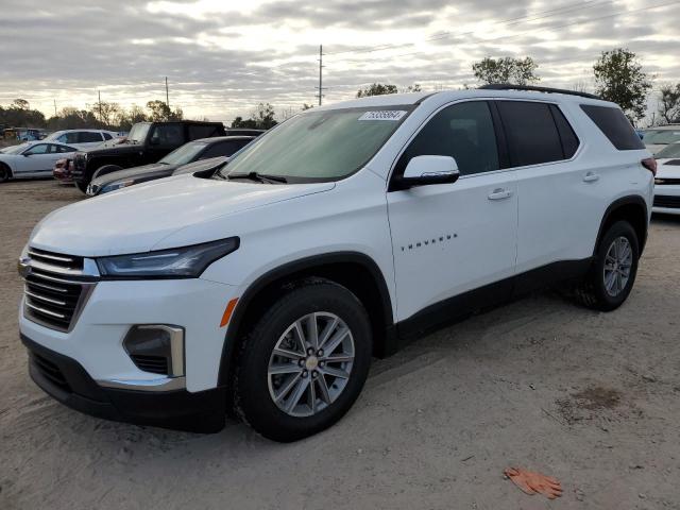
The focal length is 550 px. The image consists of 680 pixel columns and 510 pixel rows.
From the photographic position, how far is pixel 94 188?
359 inches

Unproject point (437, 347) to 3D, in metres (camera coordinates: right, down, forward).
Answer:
(0.73, 0.70, 4.12)

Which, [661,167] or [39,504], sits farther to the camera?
[661,167]

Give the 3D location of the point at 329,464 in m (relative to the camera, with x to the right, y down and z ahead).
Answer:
(-0.05, 1.04, 2.73)

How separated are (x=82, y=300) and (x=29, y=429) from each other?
3.78ft

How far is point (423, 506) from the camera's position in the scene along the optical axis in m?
2.43

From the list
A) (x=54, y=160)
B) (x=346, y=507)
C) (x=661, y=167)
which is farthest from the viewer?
(x=54, y=160)

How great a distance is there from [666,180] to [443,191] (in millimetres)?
8113

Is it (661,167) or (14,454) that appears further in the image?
(661,167)

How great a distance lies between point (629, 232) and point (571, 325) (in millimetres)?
1078

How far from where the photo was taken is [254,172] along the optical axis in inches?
141

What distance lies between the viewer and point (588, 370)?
3.76m

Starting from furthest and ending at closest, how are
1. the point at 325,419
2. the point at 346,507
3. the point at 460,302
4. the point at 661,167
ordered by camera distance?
the point at 661,167, the point at 460,302, the point at 325,419, the point at 346,507

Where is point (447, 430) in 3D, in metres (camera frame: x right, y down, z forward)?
(0.59, 0.96, 3.01)

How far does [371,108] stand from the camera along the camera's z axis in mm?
3660

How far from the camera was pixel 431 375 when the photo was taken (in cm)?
367

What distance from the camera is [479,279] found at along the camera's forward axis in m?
3.62

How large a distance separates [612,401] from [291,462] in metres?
1.98

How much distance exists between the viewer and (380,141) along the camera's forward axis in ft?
10.7

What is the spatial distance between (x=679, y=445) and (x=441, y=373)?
138 cm

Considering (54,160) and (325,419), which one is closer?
(325,419)

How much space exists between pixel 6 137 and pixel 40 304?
68.4m

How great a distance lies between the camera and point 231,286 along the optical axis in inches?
96.7
